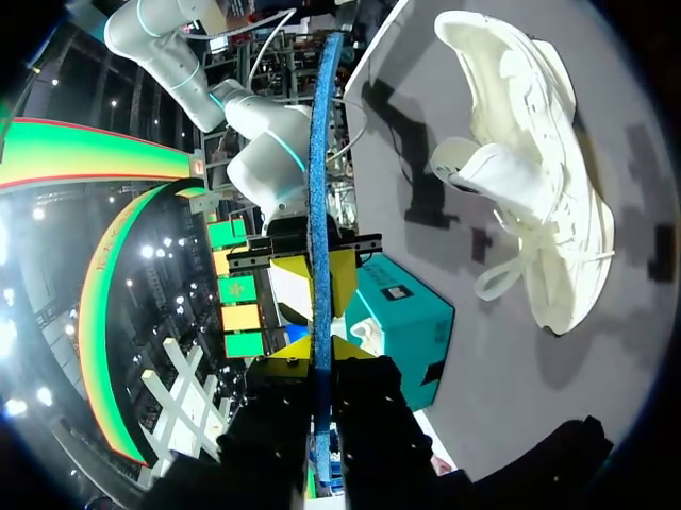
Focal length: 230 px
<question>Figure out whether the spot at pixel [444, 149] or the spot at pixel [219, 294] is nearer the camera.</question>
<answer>the spot at pixel [444, 149]</answer>
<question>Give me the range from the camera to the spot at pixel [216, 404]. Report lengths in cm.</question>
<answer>Around 554.6 cm.</answer>
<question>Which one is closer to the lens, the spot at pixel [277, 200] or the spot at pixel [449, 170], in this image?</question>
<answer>The spot at pixel [449, 170].</answer>
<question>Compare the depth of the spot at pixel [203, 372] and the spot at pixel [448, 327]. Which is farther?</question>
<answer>That's the spot at pixel [203, 372].</answer>
